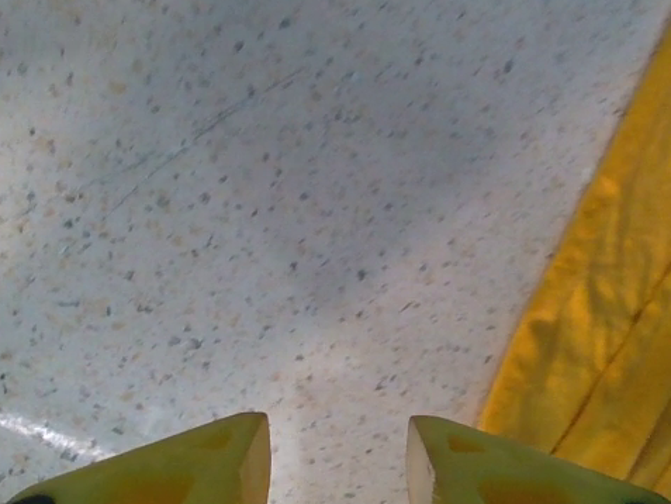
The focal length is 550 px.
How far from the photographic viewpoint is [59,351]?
182 millimetres

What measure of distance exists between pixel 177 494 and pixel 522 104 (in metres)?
0.208

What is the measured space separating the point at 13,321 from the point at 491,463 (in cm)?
16.3

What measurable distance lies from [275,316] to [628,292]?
0.168 metres

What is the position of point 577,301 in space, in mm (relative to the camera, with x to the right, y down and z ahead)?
(109, 22, 247)

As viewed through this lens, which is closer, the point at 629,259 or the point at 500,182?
the point at 500,182

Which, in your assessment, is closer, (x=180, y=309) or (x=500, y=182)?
(x=180, y=309)

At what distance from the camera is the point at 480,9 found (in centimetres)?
21.6

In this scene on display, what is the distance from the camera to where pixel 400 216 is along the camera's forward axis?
0.217 meters

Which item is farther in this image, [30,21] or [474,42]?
[474,42]

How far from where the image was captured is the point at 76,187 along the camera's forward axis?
17.7 centimetres

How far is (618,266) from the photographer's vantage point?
0.828 feet

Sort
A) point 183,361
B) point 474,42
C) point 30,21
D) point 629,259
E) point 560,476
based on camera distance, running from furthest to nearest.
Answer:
point 629,259 > point 474,42 > point 183,361 > point 30,21 > point 560,476

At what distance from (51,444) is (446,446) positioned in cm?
16.1

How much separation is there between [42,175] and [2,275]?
0.113 feet

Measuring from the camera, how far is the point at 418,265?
22.3cm

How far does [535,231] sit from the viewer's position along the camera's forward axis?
0.240 meters

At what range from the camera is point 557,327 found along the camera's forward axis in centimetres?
24.6

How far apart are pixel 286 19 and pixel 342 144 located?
0.048m

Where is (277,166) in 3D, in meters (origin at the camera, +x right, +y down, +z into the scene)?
(-0.021, -0.031, 0.198)

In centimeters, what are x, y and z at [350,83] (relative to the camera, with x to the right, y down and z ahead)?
(0.6, -6.2, 20.2)

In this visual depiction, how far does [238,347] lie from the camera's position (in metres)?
0.202

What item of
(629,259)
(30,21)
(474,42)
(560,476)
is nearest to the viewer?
(560,476)
